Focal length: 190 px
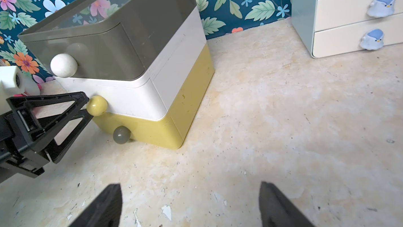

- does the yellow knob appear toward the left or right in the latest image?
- Left
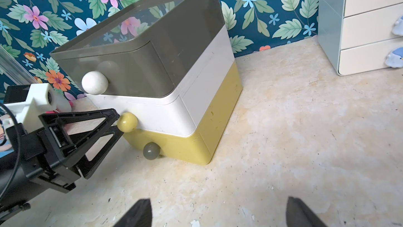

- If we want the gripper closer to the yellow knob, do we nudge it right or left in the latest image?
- Left
